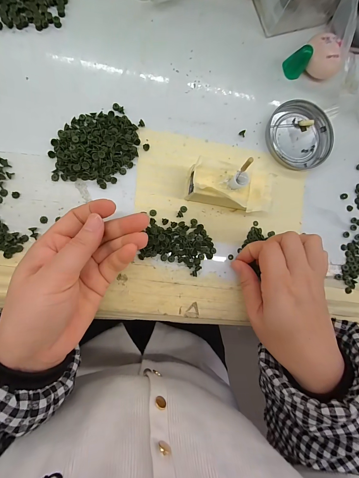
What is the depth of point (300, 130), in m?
0.27
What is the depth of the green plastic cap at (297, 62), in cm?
26.4
